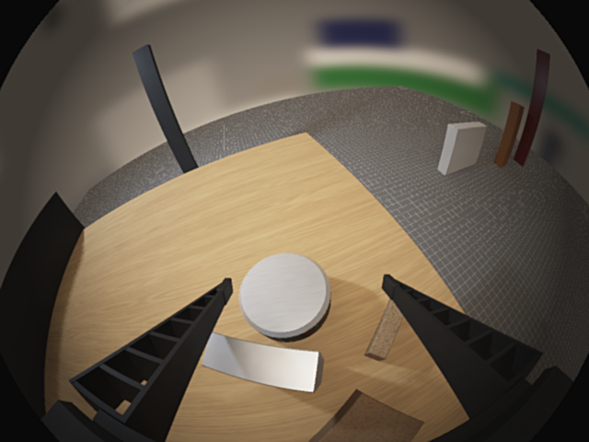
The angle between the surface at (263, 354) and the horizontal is 0°.
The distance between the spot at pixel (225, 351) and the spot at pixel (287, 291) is 3.3 inches.
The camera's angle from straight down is 44°.
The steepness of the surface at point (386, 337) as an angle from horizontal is 0°.
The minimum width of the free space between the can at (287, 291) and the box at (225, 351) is 0.5 inches.
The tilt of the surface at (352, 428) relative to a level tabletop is 0°.
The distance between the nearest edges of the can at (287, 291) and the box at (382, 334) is 1.9 inches.
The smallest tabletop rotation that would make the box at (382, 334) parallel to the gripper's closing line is 57°.
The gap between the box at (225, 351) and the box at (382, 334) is 1.4 inches.
